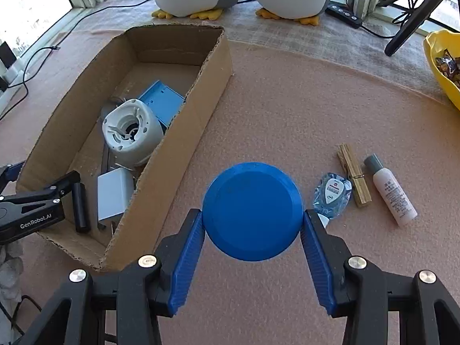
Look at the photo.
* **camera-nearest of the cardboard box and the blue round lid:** The blue round lid
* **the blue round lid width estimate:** 47 mm
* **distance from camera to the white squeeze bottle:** 189 mm
